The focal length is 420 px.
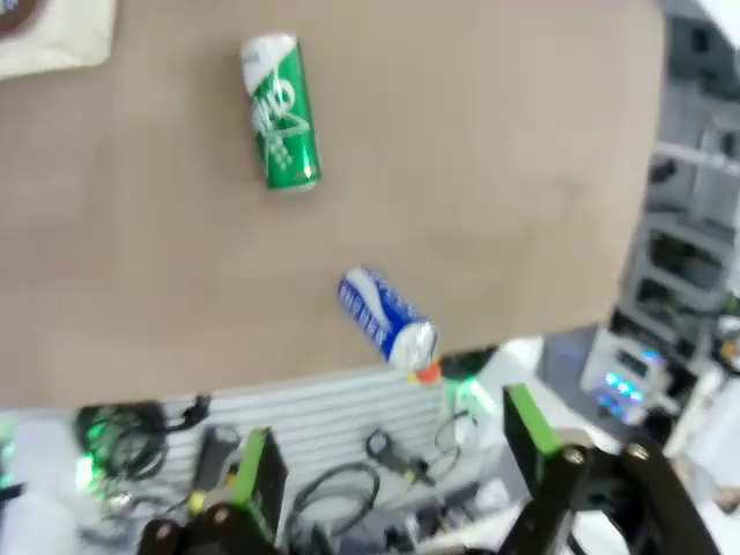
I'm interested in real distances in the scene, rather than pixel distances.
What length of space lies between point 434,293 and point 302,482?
1.454 feet

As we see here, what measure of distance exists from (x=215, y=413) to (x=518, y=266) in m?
0.518

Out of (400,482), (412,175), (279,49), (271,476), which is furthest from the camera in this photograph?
(400,482)

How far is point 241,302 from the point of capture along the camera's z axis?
422 millimetres

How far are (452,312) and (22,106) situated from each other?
56.0 centimetres

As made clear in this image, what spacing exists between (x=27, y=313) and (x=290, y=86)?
325 millimetres

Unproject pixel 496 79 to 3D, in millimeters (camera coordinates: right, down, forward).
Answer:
(162, -249, 444)

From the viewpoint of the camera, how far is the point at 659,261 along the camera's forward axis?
2.123 meters

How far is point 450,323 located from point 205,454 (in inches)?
17.27

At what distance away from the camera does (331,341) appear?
1.637 feet

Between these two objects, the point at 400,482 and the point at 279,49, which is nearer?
the point at 279,49

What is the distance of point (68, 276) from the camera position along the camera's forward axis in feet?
1.063

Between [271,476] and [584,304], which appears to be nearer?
[271,476]

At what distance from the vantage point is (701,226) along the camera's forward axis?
1.893m

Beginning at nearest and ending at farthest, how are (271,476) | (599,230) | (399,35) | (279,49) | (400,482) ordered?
(271,476) → (279,49) → (399,35) → (599,230) → (400,482)

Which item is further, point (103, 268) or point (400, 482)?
point (400, 482)

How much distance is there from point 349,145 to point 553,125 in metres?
0.313

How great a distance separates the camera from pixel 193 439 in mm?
598

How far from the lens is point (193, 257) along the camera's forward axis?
1.240 feet

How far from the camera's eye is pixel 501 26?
413 mm

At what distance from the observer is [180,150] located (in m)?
0.331

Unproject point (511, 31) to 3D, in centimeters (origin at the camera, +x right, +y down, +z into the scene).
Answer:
(18.2, -31.0, 42.2)

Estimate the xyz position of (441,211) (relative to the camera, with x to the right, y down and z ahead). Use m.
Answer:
(0.095, -0.090, 0.491)
